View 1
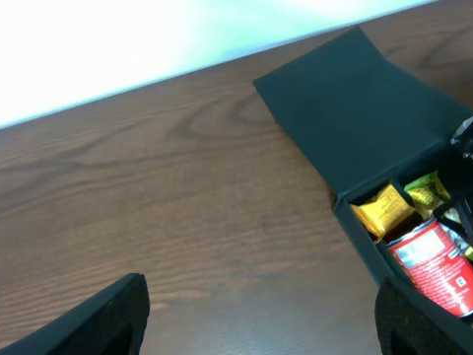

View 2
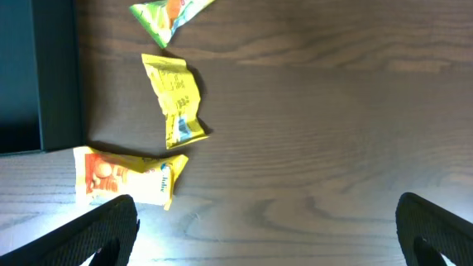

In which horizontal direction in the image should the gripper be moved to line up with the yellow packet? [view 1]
right
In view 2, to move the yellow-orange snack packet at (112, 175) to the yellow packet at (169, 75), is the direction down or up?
up
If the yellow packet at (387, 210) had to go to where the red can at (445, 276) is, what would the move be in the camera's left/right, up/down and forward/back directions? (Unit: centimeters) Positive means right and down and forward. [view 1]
(+3.8, +6.7, -6.4)
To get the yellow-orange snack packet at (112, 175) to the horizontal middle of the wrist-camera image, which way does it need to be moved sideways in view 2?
right
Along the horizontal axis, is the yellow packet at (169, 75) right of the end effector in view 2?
no
